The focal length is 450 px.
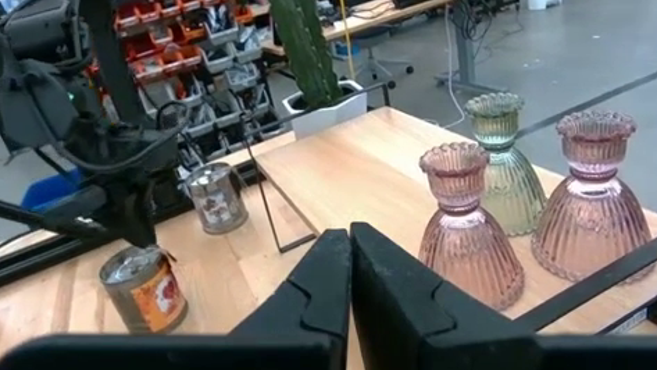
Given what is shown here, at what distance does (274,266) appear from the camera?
24.03 inches

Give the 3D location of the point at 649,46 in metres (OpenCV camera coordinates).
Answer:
(2.201, -0.954, 3.165)

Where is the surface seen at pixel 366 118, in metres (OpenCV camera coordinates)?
(0.049, -0.088, 0.601)

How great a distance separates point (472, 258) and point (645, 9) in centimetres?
478.3

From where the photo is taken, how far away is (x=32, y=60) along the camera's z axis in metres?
0.392

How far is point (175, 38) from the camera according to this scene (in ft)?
7.371

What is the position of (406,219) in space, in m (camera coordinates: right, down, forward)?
(0.064, 0.028, 0.383)

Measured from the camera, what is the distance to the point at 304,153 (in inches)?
21.61

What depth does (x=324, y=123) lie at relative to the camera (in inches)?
26.15

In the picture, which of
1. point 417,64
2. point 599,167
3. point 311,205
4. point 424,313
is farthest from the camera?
point 417,64

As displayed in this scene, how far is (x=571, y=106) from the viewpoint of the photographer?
103.34 inches

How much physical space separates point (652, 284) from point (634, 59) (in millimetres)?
3424

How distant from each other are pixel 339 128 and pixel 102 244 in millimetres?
464

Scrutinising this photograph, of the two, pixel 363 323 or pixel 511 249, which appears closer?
pixel 363 323

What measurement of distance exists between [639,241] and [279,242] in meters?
0.454

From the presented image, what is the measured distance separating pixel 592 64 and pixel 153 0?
280.8 cm

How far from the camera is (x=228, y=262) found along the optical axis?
0.638 m

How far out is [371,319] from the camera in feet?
0.271

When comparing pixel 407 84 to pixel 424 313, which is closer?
pixel 424 313

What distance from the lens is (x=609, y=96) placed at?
8.816 ft

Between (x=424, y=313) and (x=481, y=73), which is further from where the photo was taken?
(x=481, y=73)

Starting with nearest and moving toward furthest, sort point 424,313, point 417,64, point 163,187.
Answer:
point 424,313
point 163,187
point 417,64

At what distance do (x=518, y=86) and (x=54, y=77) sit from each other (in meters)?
3.094
